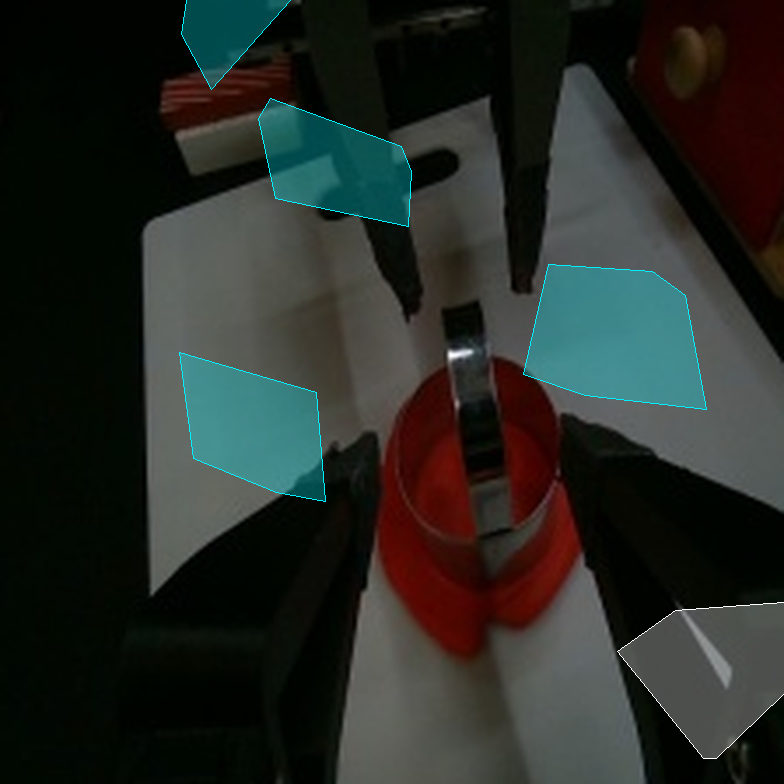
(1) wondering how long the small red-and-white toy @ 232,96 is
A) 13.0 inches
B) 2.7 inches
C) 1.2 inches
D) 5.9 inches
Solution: B) 2.7 inches
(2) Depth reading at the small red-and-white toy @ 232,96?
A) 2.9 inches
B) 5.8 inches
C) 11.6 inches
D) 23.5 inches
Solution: C) 11.6 inches
